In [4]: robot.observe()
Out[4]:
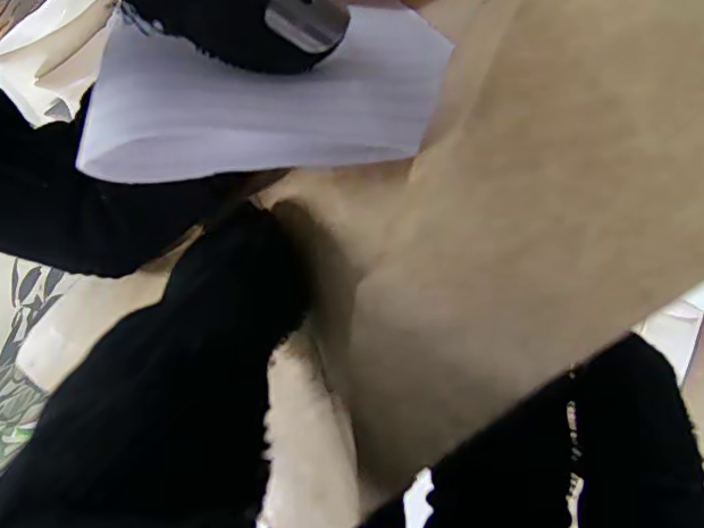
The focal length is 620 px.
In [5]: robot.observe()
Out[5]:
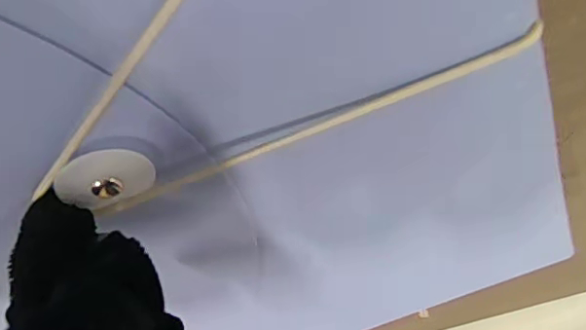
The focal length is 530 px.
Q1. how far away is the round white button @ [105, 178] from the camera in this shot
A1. 12.0cm.

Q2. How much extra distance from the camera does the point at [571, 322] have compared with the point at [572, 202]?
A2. 15.0cm.

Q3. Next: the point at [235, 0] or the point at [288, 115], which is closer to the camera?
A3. The point at [235, 0].

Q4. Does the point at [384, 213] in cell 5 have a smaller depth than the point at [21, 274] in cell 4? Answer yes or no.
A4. Yes.

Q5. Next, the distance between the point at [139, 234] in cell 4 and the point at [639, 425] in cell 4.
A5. 11.0cm.

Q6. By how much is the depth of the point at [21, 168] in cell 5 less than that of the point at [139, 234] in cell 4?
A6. 3.0cm.

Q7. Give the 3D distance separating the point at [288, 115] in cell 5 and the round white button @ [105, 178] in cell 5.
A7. 4.4cm.

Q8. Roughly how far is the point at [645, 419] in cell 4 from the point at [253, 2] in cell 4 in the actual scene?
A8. 10.1cm.

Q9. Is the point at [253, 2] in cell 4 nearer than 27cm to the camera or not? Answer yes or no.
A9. Yes.

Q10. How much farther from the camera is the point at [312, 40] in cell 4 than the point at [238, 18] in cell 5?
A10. 2.0cm.

